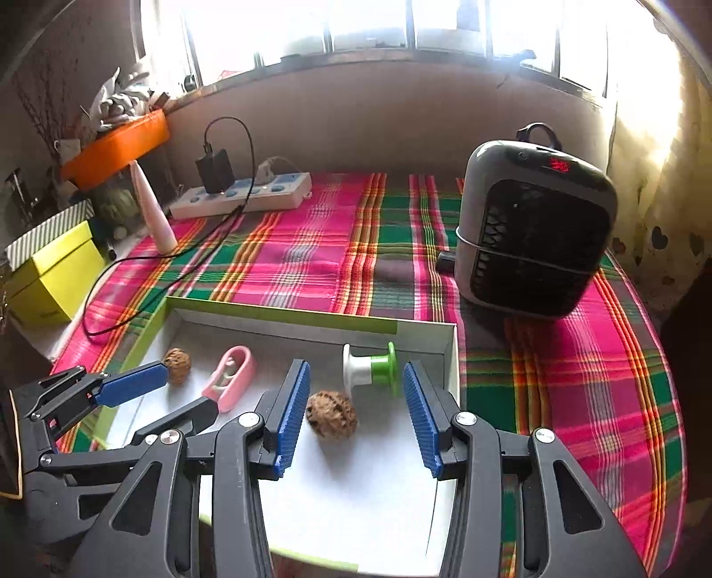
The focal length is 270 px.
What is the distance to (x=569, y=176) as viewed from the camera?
0.378 ft

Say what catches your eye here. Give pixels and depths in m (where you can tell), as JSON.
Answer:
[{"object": "yellow-green box", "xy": [54, 275]}, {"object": "pale cone-shaped tube", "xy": [154, 209], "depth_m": 0.278}, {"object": "pink clip", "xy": [232, 378], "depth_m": 0.173}, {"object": "grey fan heater", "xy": [534, 231], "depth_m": 0.143}]

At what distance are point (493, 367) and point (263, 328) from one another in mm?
175

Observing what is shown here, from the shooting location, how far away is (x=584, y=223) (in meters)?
0.123

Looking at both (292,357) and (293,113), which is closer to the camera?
(292,357)

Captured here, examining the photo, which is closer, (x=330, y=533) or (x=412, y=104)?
(x=330, y=533)

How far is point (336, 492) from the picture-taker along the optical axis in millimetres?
130

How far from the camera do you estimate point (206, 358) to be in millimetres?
199

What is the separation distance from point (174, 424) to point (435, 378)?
0.522 feet

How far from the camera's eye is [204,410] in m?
0.121

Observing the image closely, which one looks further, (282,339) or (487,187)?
(282,339)

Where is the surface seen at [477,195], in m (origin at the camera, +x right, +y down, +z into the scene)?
(0.078, -0.065, 0.152)

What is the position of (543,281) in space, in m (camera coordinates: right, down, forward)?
(0.134, -0.012, 0.161)

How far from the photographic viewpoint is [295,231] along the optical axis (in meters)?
0.313

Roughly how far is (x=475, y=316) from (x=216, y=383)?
0.668ft

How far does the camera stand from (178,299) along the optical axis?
203mm

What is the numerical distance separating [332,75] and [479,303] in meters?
0.428

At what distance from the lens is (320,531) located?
112 mm
